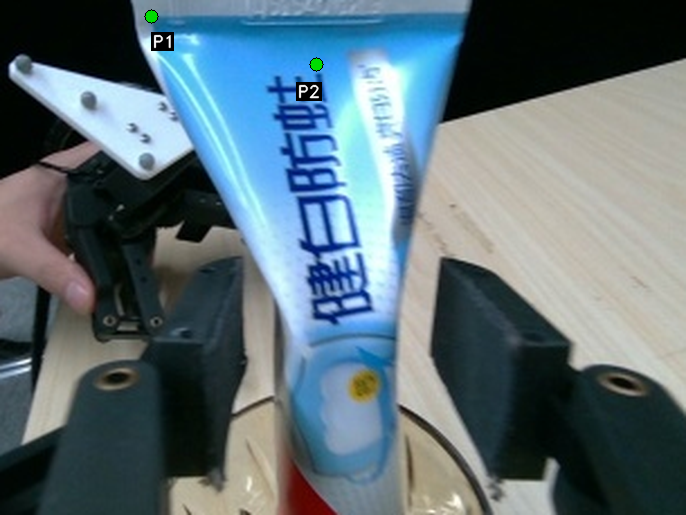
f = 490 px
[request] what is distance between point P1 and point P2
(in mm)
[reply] 31
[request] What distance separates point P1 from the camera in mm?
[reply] 84
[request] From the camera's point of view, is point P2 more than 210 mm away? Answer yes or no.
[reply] No
